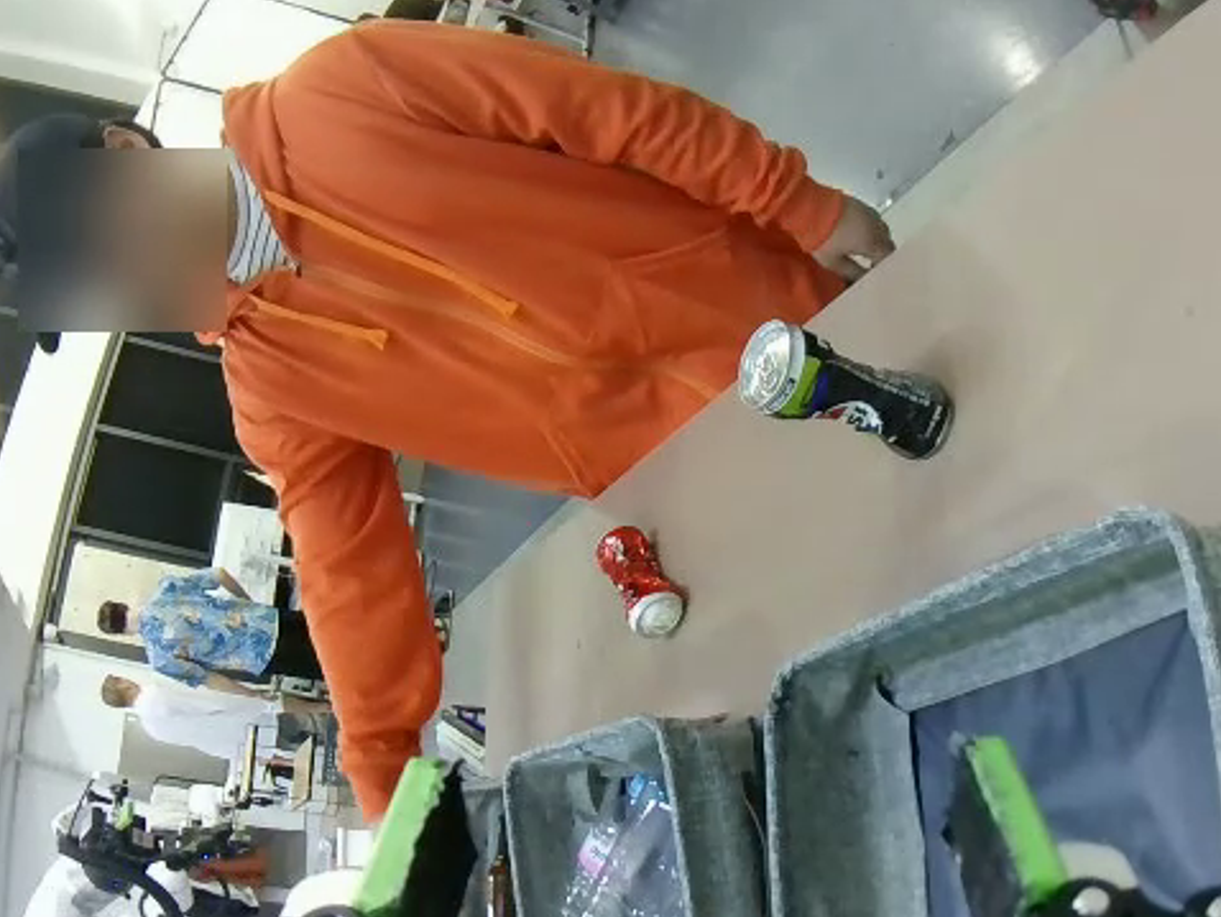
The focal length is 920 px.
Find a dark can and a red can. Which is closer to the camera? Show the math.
Dark can: pixel (844, 394), depth: about 54.1 cm
Red can: pixel (637, 581), depth: about 84.2 cm
Comparison: 54.1 < 84.2
Closer to the camera: dark can
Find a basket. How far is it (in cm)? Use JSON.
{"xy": [1214, 639], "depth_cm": 30.2}
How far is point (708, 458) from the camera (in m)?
0.84
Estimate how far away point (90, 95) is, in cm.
469.9
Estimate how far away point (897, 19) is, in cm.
230.6
